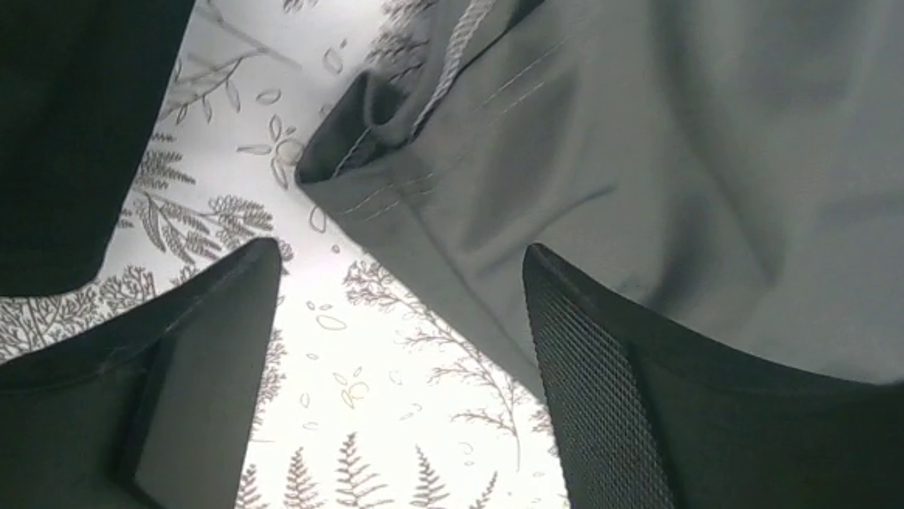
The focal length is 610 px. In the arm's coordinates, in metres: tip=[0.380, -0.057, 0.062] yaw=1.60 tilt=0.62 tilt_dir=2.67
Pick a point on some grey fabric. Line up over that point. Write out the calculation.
Grey fabric: at (673, 109)
Going straight down, the gripper lands at: (352, 195)
Error right in the image ≈ 0.117 m
Error up in the image ≈ 0.021 m
Image right, in the arm's axes = (cos(yaw), sin(yaw)) = (cos(1.60), sin(1.60)) = (-0.029, 1.000)
Image up, in the arm's axes = (-sin(yaw), cos(yaw)) = (-1.000, -0.029)
Move = error right × image right + error up × image up = 0.117 × (-0.029, 1.000) + 0.021 × (-1.000, -0.029) = (-0.024, 0.116) m
Goal = tip + move = (0.380, -0.057) + (-0.024, 0.116) = (0.356, 0.059) m
Length of the move = √((-0.024)² + 0.116²) = 0.118 m
Lined up already (within 0.02 m)? 0.118 ≥ 0.02, so no
